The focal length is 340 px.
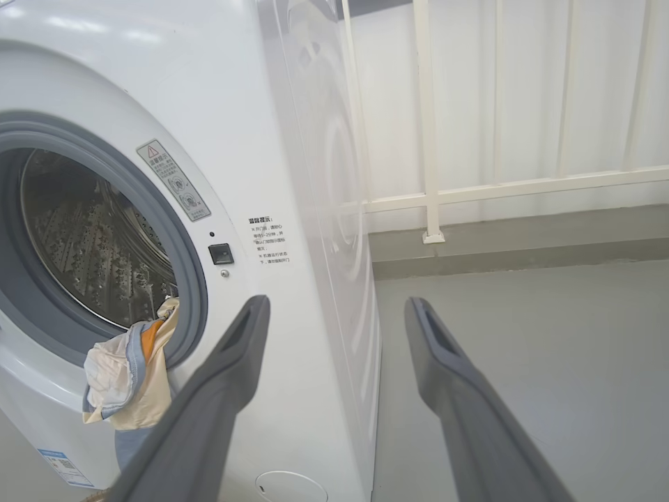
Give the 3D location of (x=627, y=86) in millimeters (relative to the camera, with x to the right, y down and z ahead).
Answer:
(840, -472, 1001)

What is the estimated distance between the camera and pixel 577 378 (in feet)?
2.209

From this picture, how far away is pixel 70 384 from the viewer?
495mm

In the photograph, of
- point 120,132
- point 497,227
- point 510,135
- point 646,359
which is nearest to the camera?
point 120,132

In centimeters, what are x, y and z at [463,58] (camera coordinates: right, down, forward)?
(38.0, -56.1, 104.7)

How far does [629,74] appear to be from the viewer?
38.97 inches

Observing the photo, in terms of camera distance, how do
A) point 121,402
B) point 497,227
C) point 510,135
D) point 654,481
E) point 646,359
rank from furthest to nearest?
1. point 497,227
2. point 510,135
3. point 646,359
4. point 654,481
5. point 121,402

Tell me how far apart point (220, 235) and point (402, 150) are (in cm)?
95.4

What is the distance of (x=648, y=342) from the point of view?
2.362 ft

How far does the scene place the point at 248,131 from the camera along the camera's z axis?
0.274 metres

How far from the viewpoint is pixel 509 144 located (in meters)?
1.116

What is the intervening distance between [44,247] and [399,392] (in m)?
0.711

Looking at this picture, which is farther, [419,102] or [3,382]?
[419,102]

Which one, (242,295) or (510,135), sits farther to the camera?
(510,135)

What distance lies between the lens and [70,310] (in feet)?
1.720

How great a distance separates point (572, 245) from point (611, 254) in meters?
0.112

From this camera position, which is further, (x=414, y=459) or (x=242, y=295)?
(x=414, y=459)

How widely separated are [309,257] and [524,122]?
1.058 m

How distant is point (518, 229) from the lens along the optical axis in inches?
47.27

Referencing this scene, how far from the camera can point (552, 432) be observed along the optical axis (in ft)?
1.906

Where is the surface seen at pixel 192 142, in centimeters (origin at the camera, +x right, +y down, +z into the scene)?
(-11.6, -8.9, 28.8)

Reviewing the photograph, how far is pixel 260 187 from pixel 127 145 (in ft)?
0.477

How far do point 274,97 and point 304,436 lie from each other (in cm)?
38.7
